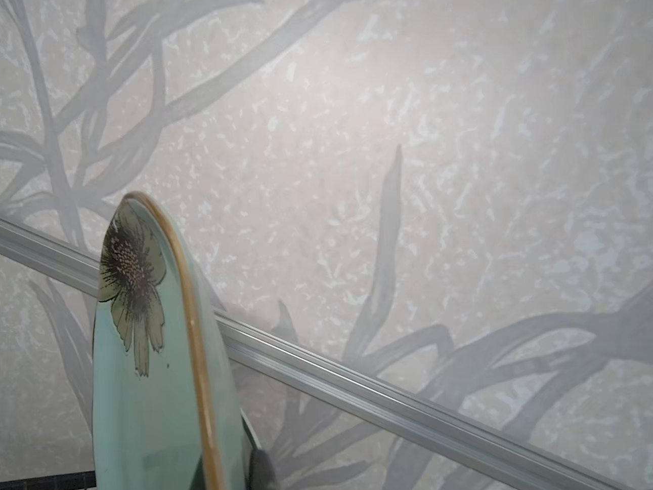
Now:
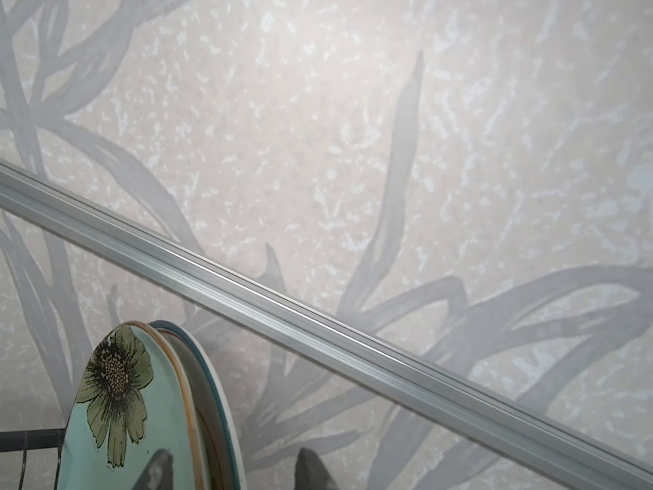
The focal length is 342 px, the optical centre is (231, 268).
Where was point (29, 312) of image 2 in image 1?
[68, 364]
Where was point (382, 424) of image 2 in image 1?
[387, 454]
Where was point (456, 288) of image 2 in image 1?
[443, 334]
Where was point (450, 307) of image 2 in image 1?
[439, 350]
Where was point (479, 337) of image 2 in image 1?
[466, 375]
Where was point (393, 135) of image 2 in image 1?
[381, 211]
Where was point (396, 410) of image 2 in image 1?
[399, 441]
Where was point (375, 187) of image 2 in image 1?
[368, 252]
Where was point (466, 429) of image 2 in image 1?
[458, 456]
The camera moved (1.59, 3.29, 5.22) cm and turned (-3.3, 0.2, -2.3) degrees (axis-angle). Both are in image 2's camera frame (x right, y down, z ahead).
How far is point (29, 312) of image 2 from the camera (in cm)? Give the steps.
In image 1: (68, 364)
Lens distortion: small, but non-square pixels can throw off triangulation
Estimated depth: about 37.7 cm
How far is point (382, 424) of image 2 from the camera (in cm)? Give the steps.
In image 1: (387, 454)
Lens distortion: small, but non-square pixels can throw off triangulation
Estimated depth: about 31.8 cm
